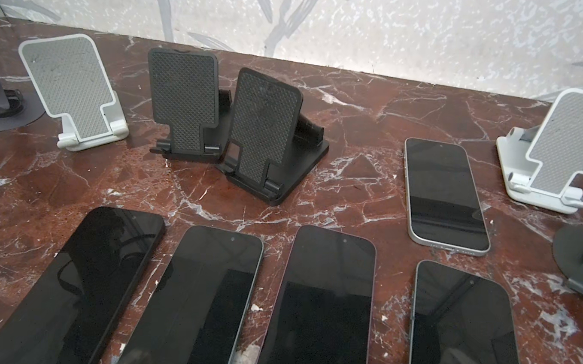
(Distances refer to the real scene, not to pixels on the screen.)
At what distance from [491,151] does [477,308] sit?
228 millimetres

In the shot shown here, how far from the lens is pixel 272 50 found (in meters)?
0.563

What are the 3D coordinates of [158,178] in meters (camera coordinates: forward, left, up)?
(0.306, 0.140, 0.002)

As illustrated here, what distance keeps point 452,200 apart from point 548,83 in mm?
372

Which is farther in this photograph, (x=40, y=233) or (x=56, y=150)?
(x=56, y=150)

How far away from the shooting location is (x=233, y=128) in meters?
0.285

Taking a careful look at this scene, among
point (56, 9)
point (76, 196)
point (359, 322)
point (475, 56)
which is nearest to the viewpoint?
point (359, 322)

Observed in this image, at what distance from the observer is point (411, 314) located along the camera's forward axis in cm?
21.6

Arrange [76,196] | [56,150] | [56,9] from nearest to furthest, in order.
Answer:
[76,196], [56,150], [56,9]

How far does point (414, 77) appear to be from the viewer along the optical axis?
20.99 inches

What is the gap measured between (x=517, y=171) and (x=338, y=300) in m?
0.268

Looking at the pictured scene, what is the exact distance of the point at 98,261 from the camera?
23.3cm

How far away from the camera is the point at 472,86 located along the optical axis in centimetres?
52.0

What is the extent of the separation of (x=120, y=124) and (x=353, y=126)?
284 millimetres

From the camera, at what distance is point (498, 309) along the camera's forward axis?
21.7cm

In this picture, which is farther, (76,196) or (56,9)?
(56,9)

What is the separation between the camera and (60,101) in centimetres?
30.7

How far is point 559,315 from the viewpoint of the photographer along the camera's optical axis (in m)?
0.227

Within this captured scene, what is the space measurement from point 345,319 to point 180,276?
131 mm

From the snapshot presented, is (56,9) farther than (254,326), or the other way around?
(56,9)

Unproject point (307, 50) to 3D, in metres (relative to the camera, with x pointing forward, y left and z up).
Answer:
(0.547, -0.030, 0.226)

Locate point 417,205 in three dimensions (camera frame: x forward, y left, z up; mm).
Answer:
(290, -126, -23)

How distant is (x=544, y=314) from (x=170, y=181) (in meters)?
0.352
